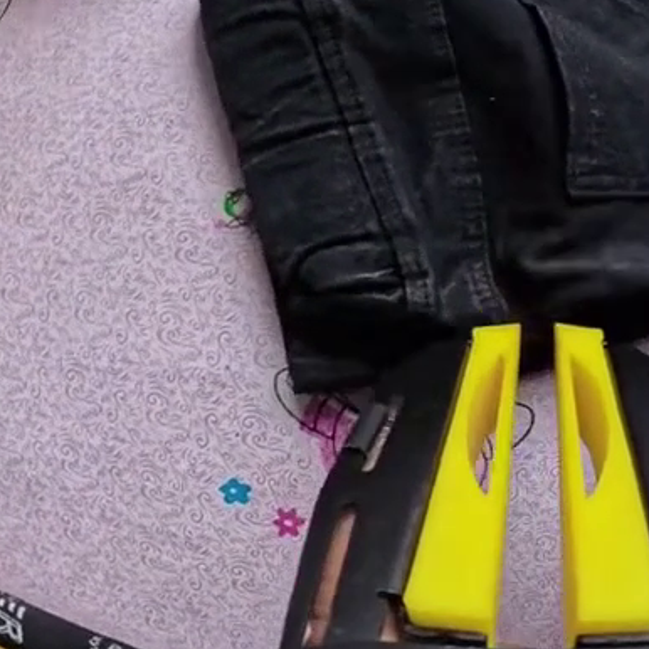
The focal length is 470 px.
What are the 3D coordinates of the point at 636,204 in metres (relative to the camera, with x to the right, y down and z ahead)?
(0.141, -0.060, 0.182)

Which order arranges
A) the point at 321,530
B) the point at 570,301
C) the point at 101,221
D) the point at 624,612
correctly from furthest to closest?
the point at 101,221 > the point at 570,301 > the point at 321,530 > the point at 624,612

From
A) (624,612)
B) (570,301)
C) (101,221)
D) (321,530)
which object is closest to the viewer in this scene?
(624,612)

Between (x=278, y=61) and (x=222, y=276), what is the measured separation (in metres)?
0.10

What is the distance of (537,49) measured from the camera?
0.17 m

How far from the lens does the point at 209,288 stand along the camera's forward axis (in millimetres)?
226

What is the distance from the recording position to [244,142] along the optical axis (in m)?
0.20

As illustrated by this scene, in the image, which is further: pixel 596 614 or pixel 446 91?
pixel 446 91

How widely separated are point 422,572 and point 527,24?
8.40 inches

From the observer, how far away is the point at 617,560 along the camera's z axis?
55mm

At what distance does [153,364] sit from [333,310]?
0.10m

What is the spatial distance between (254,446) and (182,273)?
0.09m

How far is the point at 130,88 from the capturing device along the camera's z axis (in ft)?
0.76

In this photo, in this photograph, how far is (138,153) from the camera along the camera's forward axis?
0.753 ft

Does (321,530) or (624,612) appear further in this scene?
(321,530)

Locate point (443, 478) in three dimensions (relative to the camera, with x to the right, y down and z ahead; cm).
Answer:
(2.0, 2.7, 7.9)

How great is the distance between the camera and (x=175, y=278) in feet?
0.75

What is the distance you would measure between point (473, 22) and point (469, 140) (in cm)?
5.4

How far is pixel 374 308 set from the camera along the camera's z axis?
7.21 inches

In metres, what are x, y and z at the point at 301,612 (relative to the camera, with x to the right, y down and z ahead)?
(-0.007, 0.043, 0.067)

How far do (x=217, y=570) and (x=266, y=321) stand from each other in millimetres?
124

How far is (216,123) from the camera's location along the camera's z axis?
22.7 centimetres

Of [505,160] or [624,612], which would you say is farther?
[505,160]
